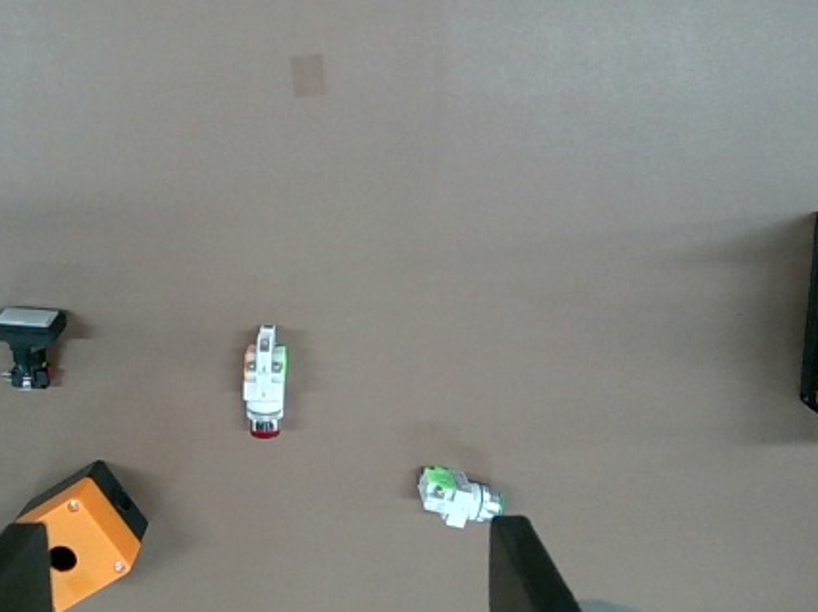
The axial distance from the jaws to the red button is 0.379 metres.
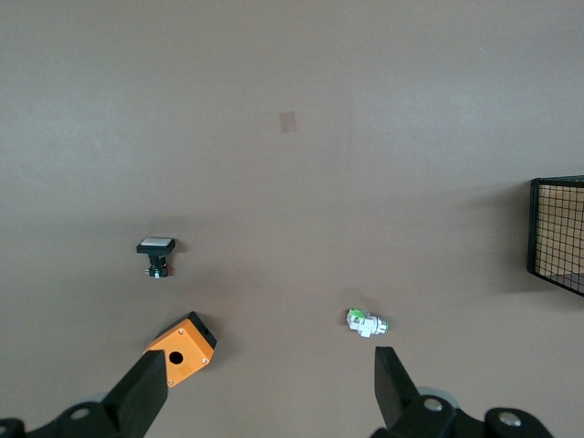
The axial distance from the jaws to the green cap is 0.384 metres.
